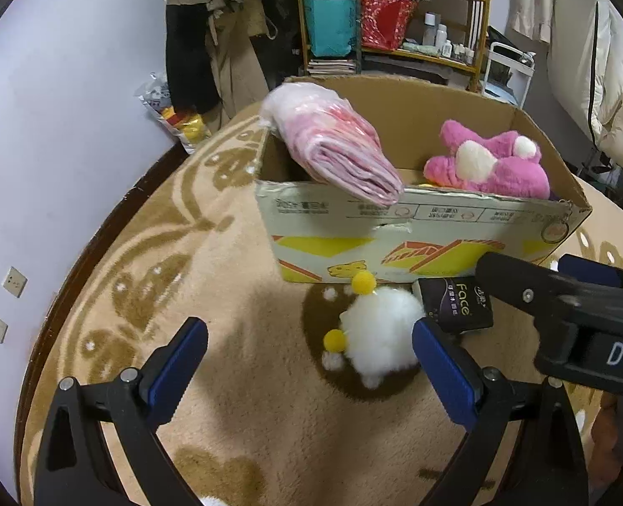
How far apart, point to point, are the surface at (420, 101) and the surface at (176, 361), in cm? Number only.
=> 26.0
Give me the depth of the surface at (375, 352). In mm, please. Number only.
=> 143
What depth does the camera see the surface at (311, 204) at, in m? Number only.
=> 0.122
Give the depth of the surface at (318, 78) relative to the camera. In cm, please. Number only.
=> 18.4
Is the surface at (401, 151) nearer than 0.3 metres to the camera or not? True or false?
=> True
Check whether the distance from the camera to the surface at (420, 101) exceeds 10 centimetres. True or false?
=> True
